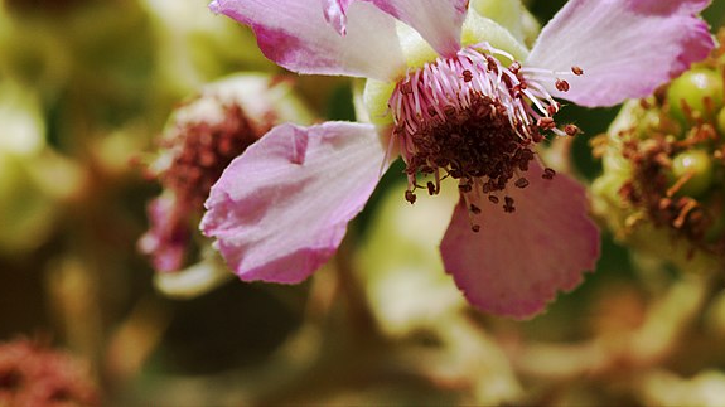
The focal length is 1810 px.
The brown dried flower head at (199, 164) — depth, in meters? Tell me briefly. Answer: The z-distance from the camera to the brown dried flower head at (199, 164) is 0.095 m.
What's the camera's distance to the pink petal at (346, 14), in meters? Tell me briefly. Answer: The pink petal at (346, 14) is at a depth of 0.080 m.
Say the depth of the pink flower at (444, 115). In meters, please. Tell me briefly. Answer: In this image, the depth of the pink flower at (444, 115) is roughly 0.083 m.
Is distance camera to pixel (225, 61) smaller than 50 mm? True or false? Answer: False.
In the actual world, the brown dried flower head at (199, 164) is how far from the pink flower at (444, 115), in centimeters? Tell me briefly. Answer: Straight-line distance, the brown dried flower head at (199, 164) to the pink flower at (444, 115): 1.8 cm.
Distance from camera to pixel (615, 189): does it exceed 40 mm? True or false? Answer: True.
